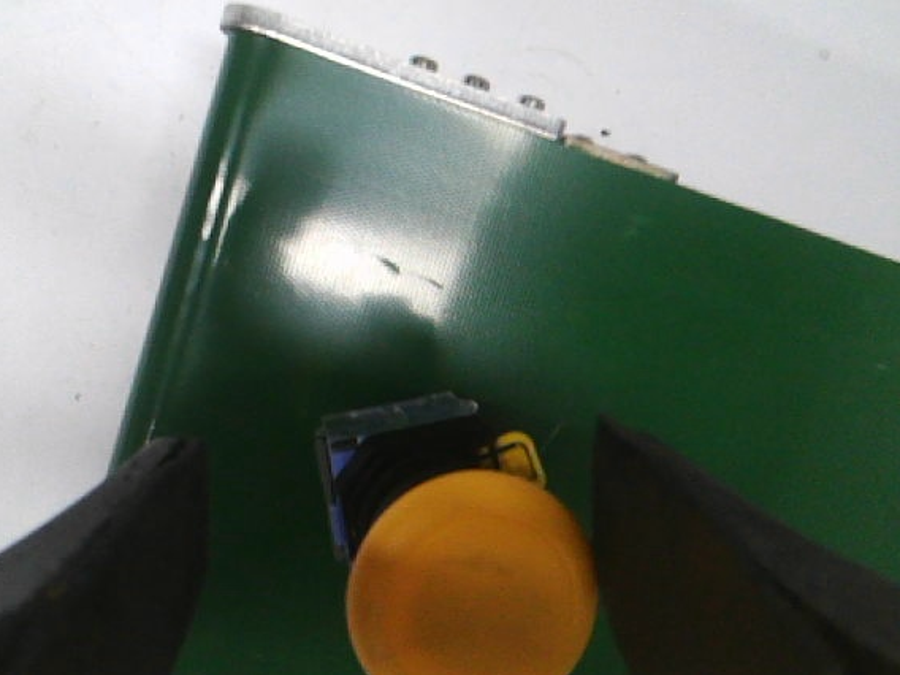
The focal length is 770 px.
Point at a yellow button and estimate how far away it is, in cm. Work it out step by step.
Position in the image: (471, 588)
Endpoints: (347, 595), (596, 595)
Apparent size = 596 - 347 = 249 px
Real size ≈ 3.9 cm
Distance from the camera = focal length · real size / apparent size = 770 · 3.9 / 249 = 12.1 cm
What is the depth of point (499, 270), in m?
0.19
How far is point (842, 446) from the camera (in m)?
0.21
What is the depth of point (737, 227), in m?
0.20
